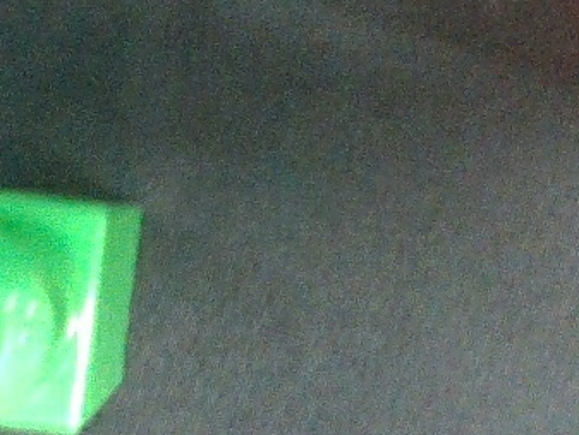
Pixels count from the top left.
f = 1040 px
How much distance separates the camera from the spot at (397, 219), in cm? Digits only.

18.2

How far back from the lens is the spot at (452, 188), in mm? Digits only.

182

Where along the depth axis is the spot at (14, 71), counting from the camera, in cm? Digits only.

18.2

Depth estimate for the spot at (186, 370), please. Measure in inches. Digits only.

7.2

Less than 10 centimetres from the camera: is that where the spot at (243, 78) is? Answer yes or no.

No.

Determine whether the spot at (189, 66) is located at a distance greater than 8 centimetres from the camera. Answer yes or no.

Yes.

